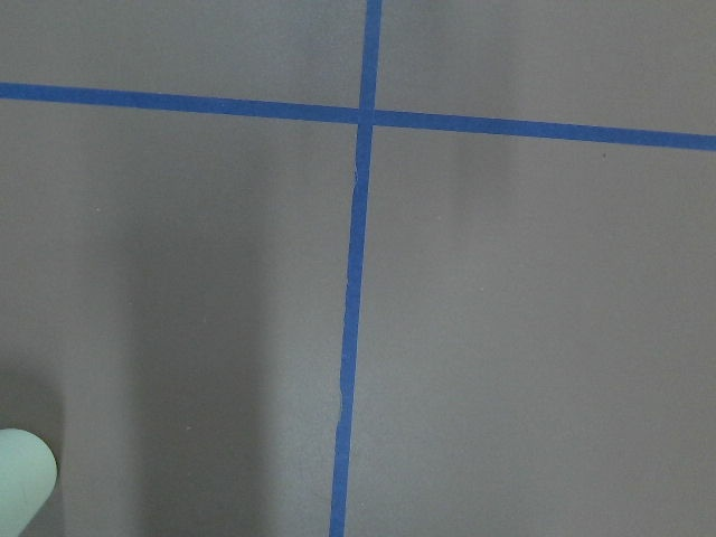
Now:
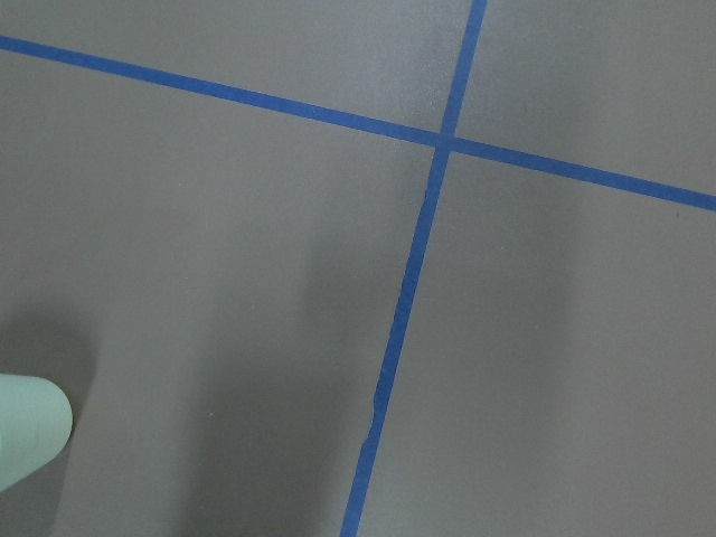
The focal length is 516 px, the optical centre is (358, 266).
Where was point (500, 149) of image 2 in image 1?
[423, 115]
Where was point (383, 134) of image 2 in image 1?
[301, 119]
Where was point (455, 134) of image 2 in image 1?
[375, 107]
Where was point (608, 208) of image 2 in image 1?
[536, 159]
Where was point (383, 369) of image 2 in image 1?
[343, 355]
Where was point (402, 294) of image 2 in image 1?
[349, 281]
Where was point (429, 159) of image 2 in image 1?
[352, 137]
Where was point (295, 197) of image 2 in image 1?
[223, 201]
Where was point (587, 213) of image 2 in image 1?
[517, 167]
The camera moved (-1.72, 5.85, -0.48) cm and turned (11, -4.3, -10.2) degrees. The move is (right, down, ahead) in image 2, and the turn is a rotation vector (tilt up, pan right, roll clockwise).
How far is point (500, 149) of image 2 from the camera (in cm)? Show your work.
In image 1: (423, 115)
Lens distortion: small
Corrected for the turn = (423, 115) rotated by (-11, 4.3, 10.2) degrees = (476, 233)
Shift in y = 233 − 149 = 84 px
Pixels from centre = 233 − 266 = -33 px
Depth = (focal length × move down − pixels from centre × move ahead) ÷ shift = (516 × 5.85 − (-33) × (-0.48)) ÷ 84 = (3018.6 − 15.84) ÷ 84 = 3002.76 ÷ 84 = 35.7 cm
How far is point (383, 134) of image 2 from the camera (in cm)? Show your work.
In image 1: (301, 119)
Lens distortion: small
Corrected for the turn = (301, 119) rotated by (-11, 4.3, 10.2) degrees = (358, 218)
Shift in y = 218 − 134 = 84 px
Pixels from centre = 218 − 266 = -48 px
Depth = (focal length × move down − pixels from centre × move ahead) ÷ shift = (516 × 5.85 − (-48) × (-0.48)) ÷ 84 = (3018.6 − 23.04) ÷ 84 = 2995.56 ÷ 84 = 35.7 cm
